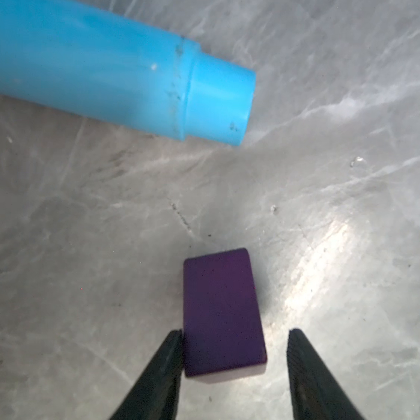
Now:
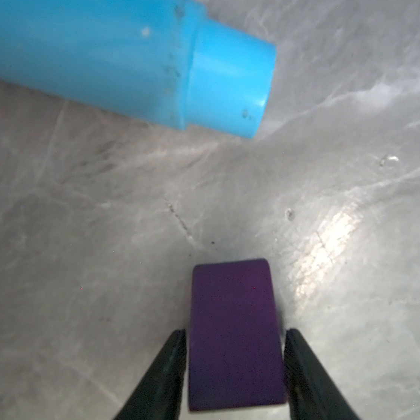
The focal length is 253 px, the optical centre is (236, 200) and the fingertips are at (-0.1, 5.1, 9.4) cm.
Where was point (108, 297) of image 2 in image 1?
[120, 285]
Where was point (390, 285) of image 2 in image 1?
[364, 269]
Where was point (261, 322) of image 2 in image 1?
[245, 303]
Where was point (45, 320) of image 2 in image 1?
[65, 306]
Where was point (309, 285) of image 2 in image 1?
[293, 271]
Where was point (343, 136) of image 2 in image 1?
[318, 142]
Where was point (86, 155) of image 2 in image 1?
[101, 163]
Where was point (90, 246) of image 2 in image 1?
[104, 240]
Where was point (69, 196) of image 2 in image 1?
[87, 197]
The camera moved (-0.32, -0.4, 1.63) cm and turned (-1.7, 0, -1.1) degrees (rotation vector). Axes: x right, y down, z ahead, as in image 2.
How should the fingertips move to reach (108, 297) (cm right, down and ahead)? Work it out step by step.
Match in image 1: (120, 285)
Lens distortion: small
Without the rotation = (120, 285) rotated by (1.7, 0, 1.1) degrees = (120, 275)
Parallax in y = 275 - 297 = -22 px
Pixels from centre = 275 - 200 = 75 px
Depth = (focal length · move down - pixels from centre · move ahead) / parallax = (253 · (-0.4) - 75 · 1.63) / (-22) = (-101.2 - 122.25) / (-22) = -223.45 / (-22) = 10.2 cm
Right of the camera ≈ -5.2 cm
Down from the camera ≈ 3.6 cm
From the fingertips = (right, down, depth) - fingertips = (-5.2, 3.6, 10.2) - (-0.1, 5.1, 9.4) = (-5.1, -1.5, 0.8) cm
Is that point where the fingertips would close? no
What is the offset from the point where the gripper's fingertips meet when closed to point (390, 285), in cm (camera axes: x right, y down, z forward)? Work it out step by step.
Match in image 1: (364, 269)
Lens distortion: small
Without the rotation = (364, 269) rotated by (1.7, 0, 1.1) degrees = (362, 263)
Parallax in x = 362 - 390 = -28 px
Pixels from centre = 362 - 236 = 126 px
Depth = (focal length · move right - pixels from centre · move ahead) / parallax = (253 · (-0.32) - 126 · 1.63) / (-28) = (-80.96 - 205.38) / (-28) = -286.34 / (-28) = 10.2 cm
Right of the camera ≈ 6.3 cm
Down from the camera ≈ 3.2 cm
From the fingertips = (right, down, depth) - fingertips = (6.3, 3.2, 10.2) - (-0.1, 5.1, 9.4) = (6.4, -1.9, 0.8) cm
Is that point where the fingertips would close? no
